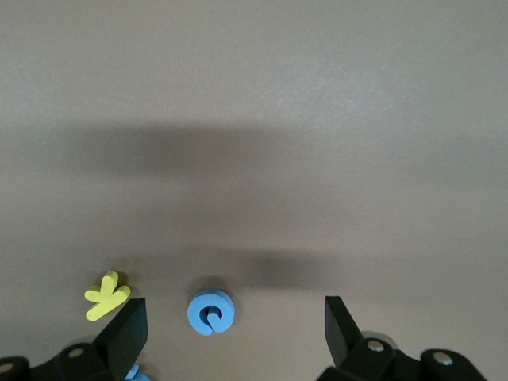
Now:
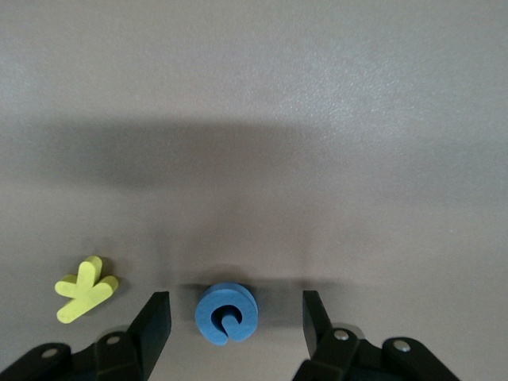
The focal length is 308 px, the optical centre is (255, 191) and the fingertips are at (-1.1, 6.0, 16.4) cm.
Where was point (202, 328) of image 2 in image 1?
[193, 323]
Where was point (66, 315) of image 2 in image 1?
[93, 315]
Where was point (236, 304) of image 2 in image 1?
[217, 304]
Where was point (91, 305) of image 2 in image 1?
[111, 307]
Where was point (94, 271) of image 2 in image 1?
[113, 283]
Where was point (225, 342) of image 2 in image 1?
[210, 333]
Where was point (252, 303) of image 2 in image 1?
[229, 304]
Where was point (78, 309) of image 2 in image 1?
[102, 310]
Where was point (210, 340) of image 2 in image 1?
[199, 331]
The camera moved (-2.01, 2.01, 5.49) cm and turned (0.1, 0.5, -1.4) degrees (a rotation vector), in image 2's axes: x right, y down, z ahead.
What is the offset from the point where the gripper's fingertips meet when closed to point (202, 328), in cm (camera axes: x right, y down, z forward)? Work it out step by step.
In image 1: (193, 323)
Lens distortion: small
With the camera's turn undone = (193, 323) rotated by (-0.1, -0.5, 1.4) degrees = (187, 322)
Parallax in x = 187 − 202 = -15 px
Pixels from centre = 187 − 255 = -68 px
Depth = (focal length × move right − pixels from centre × move ahead) / parallax = (308 × (-2.01) − (-68) × 5.49) / (-15) = (-619.08 − (-373.32)) / (-15) = -245.76 / (-15) = 16.4 cm
Right of the camera = (x − centre x) × depth / focal length = (202 − 255) × 16.4 / 308 = -2.8 cm
Down from the camera = (y − centre y) × depth / focal length = (328 − 191) × 16.4 / 308 = 7.3 cm
From the fingertips = (right, down, depth) − fingertips = (-2.8, 7.3, 16.4) − (-1.1, 6.0, 16.4) = (-1.7, 1.3, 0.0) cm
Between the fingers? maybe
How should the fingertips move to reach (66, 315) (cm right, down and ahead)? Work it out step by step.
In image 1: (93, 315)
Lens distortion: small
With the camera's turn undone = (93, 315) rotated by (-0.1, -0.5, 1.4) degrees = (86, 312)
Parallax in x = 86 − 66 = 20 px
Pixels from centre = 86 − 255 = -169 px
Depth = (focal length × move right − pixels from centre × move ahead) / parallax = (308 × (-2.01) − (-169) × 5.49) / 20 = (-619.08 − (-927.81)) / 20 = 308.73 / 20 = 15.4 cm
Right of the camera ≈ -9.6 cm
Down from the camera ≈ 6.3 cm
From the fingertips = (right, down, depth) − fingertips = (-9.6, 6.3, 15.4) − (-1.1, 6.0, 16.4) = (-8.5, 0.3, -1.0) cm
Between the fingers? no
